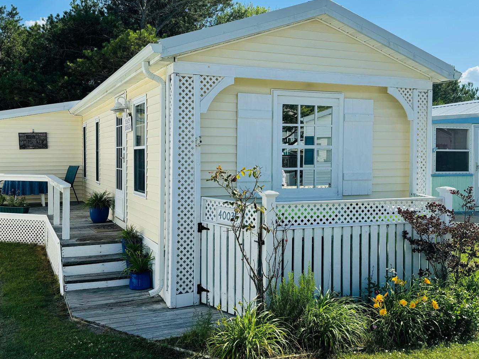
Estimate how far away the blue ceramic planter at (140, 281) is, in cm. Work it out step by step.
Endpoints: (129, 280), (151, 280)
True span ≈ 30.2 cm
Span in pixels = 151 - 129 = 22 px
Focal length ≈ 450 px
Depth = focal length · true span / span in pixels = 450 · 30.2 / 22 = 617.7 cm
